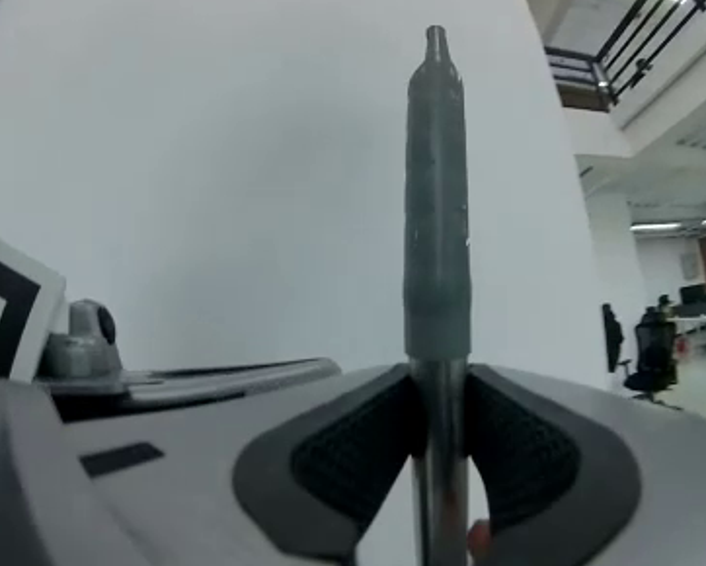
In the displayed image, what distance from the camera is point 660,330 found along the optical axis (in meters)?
2.193

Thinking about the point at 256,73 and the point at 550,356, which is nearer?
the point at 550,356

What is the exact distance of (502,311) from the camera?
1.197 ft

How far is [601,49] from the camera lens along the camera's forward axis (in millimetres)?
1621

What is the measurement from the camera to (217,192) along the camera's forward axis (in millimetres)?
435

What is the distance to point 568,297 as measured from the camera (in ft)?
1.154

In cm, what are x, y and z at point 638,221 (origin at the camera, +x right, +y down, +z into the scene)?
(434.8, -74.5, 308.0)

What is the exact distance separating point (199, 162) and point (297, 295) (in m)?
0.269

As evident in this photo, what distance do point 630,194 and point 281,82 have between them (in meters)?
4.504

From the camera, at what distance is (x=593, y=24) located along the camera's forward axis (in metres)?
2.450

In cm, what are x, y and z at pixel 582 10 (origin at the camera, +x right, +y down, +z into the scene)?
(332.8, -416.9, 233.1)

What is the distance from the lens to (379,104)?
1.344ft

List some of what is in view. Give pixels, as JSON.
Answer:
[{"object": "broom handle", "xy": [435, 203]}]

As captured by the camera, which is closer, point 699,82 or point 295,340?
point 295,340

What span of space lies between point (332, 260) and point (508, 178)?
28.4cm

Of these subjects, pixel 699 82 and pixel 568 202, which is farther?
pixel 699 82

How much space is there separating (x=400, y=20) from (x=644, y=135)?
2.481 metres

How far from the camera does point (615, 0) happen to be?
1.992m
